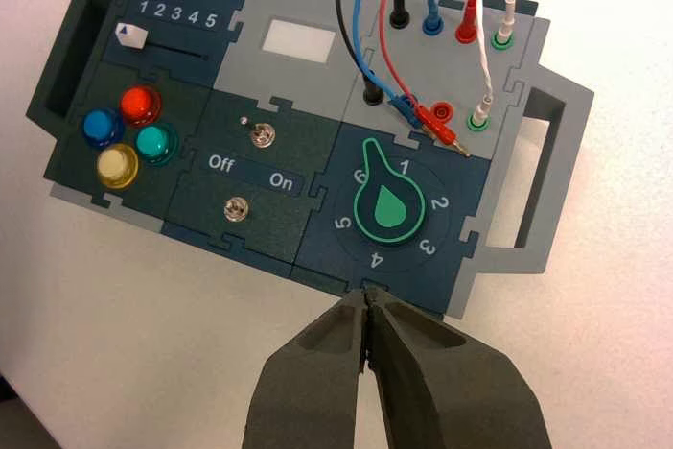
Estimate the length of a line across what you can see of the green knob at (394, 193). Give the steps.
Real size: about 3.8 cm
Edges: (358, 187), (423, 198)
Size in the image = sqrt((423 - 358)^2 + (198 - 187)^2) = 66 px
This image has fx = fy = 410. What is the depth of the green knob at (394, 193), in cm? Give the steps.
Distance = focal length * real size / size in the image = 410 * 3.8 / 66 = 23.6 cm
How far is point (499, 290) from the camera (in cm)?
31.9
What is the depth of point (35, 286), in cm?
39.3
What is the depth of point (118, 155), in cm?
28.6
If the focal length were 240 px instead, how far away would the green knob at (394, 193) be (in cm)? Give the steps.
Distance = focal length * real size / size in the image = 240 * 3.8 / 66 = 13.8 cm
